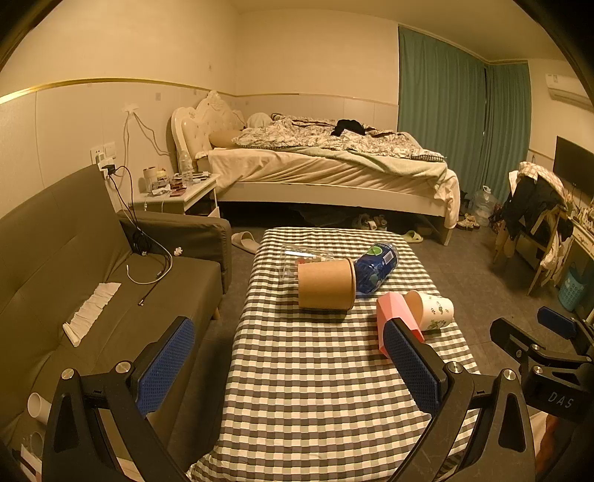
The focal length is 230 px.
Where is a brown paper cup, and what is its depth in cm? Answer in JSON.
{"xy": [326, 283], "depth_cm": 33.8}
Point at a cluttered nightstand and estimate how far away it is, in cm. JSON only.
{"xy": [201, 193], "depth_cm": 119.1}
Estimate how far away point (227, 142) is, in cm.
154.5
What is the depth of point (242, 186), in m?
1.471
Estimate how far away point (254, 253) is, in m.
1.420
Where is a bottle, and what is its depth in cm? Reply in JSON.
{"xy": [374, 266], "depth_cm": 39.2}
